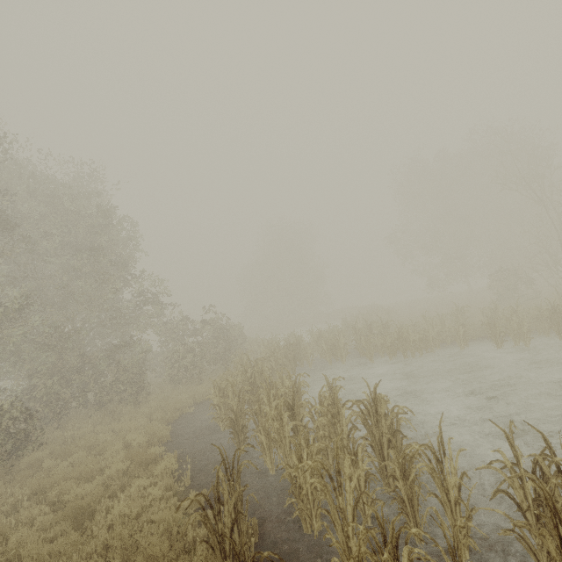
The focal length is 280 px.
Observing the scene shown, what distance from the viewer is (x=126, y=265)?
14.9 m

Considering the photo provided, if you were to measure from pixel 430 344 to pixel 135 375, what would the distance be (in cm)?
1533

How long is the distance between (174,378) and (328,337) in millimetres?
9855

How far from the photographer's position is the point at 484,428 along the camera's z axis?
6.84 meters

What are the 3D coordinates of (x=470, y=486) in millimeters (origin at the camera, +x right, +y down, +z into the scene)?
(3451, 3740, 5125)

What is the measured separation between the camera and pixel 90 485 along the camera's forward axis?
7.22 meters

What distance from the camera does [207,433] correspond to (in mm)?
9930

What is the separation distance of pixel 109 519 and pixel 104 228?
13.1 m

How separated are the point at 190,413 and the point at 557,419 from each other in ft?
40.9

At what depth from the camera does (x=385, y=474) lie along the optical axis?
5324 mm

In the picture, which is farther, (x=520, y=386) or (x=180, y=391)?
(x=180, y=391)

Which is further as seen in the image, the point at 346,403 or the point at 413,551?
the point at 346,403

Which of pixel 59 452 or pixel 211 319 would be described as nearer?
pixel 59 452

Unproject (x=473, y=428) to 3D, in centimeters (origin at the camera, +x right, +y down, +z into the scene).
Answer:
(475, 365, 693)

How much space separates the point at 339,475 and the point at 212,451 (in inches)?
231

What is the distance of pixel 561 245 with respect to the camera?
17.4 metres

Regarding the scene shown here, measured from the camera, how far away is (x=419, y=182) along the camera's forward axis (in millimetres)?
34188

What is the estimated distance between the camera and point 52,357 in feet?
45.2

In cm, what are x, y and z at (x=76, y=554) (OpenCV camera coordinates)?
(-356, 477, 490)

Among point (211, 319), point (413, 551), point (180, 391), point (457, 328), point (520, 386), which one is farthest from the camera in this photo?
point (211, 319)

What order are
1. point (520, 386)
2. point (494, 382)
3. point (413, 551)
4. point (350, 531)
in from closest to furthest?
point (413, 551), point (350, 531), point (520, 386), point (494, 382)

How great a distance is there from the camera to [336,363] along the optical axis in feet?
53.1

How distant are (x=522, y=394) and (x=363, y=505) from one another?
6609mm
